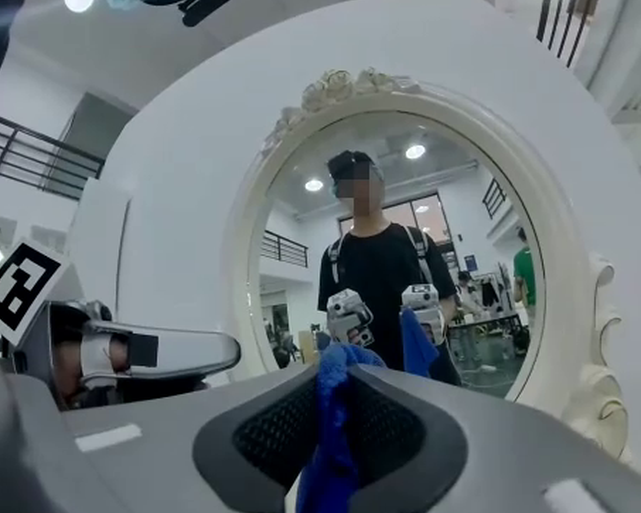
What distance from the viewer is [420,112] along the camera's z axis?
0.276 meters

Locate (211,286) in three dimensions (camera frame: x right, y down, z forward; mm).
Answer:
(-227, 61, 422)

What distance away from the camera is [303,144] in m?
0.382

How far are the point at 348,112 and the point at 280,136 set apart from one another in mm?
131

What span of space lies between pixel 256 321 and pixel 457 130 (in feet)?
1.455

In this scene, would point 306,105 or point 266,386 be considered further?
point 306,105

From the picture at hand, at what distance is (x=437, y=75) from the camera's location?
270 mm

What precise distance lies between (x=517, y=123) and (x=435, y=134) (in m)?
0.126

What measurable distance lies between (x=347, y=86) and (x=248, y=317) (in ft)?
1.413

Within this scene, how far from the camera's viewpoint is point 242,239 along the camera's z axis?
382mm

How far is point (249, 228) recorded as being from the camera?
390 mm

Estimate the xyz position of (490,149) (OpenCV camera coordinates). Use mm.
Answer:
(222, -144, 217)

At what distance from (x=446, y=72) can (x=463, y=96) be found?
0.321 ft

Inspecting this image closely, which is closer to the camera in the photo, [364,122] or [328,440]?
[328,440]

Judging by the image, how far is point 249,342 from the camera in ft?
1.105

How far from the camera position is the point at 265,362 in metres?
0.333

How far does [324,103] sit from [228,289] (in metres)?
0.367

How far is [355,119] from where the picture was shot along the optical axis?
1.140ft

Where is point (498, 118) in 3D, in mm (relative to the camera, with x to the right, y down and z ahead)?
(230, -185, 198)

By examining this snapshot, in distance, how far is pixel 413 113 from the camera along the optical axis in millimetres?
289
